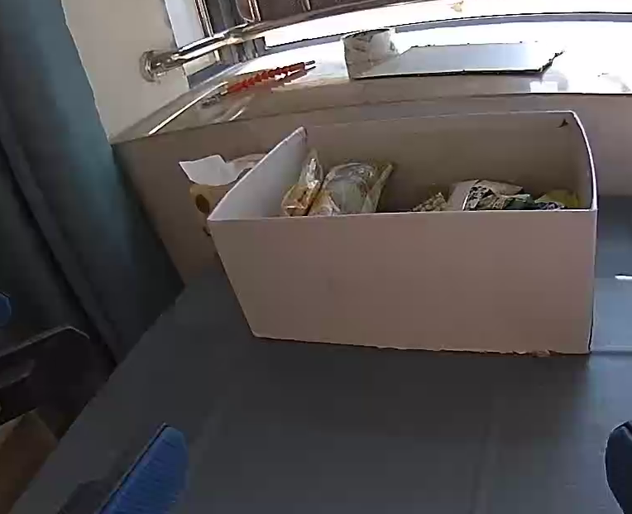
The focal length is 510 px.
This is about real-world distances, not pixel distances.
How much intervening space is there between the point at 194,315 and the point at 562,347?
0.351 m

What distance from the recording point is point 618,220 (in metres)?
0.463

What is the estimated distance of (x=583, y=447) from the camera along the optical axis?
268 mm

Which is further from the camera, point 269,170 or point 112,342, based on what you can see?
point 112,342

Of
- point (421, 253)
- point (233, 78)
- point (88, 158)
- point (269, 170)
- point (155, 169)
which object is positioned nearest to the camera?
point (421, 253)

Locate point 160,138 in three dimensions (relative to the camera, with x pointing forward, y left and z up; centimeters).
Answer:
(75.4, 24.5, 18.3)

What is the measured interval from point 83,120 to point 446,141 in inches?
21.67

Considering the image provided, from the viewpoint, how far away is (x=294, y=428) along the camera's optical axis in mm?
352

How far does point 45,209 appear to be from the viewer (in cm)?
72.8

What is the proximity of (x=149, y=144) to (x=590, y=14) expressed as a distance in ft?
2.897

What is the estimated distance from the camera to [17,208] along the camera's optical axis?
28.69 inches

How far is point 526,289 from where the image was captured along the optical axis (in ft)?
1.041

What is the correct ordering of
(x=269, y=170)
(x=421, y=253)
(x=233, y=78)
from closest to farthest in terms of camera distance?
(x=421, y=253), (x=269, y=170), (x=233, y=78)

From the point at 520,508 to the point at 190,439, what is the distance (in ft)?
0.799

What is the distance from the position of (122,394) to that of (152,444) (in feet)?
1.233

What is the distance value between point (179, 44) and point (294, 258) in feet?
2.831

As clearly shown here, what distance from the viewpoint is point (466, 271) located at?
0.328m

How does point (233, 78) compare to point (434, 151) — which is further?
point (233, 78)

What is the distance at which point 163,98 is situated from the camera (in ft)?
3.251

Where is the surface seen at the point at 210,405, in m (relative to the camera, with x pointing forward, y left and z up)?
(0.393, 0.087, -0.118)

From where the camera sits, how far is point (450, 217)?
0.310m

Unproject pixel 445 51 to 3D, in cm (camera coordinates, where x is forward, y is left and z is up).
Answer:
(76.0, -20.0, 33.5)

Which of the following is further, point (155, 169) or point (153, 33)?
point (153, 33)
